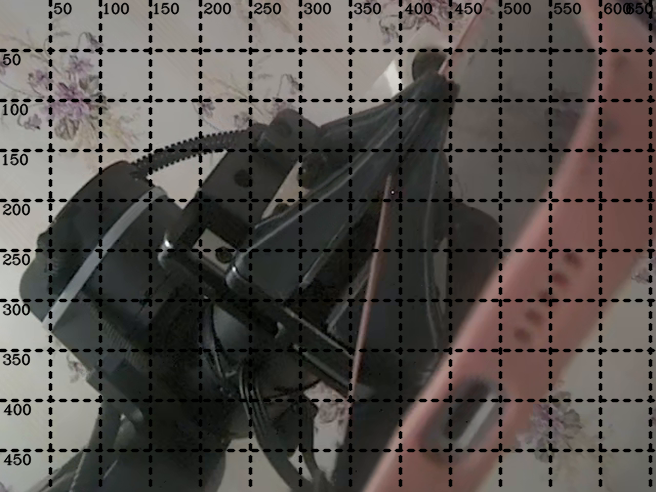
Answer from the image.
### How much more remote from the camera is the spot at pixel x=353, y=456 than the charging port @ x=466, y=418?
My estimate is 0.025 meters.

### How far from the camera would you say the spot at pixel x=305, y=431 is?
That's 0.306 meters.

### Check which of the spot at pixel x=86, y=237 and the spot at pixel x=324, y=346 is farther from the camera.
The spot at pixel x=86, y=237 sits farther back.

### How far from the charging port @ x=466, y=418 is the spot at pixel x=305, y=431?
About 0.240 meters apart.

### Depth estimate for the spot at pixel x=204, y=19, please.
It's 0.729 meters away.

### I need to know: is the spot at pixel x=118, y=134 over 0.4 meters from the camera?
yep

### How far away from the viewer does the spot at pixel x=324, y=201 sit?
Estimated at 0.205 meters.

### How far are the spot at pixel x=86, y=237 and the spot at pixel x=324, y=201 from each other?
The distance is about 0.139 meters.

